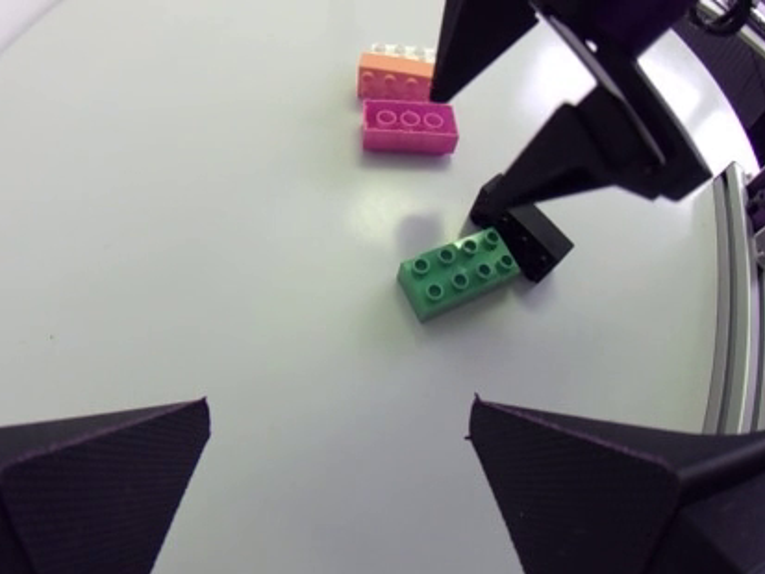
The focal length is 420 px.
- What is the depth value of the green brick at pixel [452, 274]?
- 22.0 centimeters
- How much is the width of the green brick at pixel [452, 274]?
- 3.3 centimeters
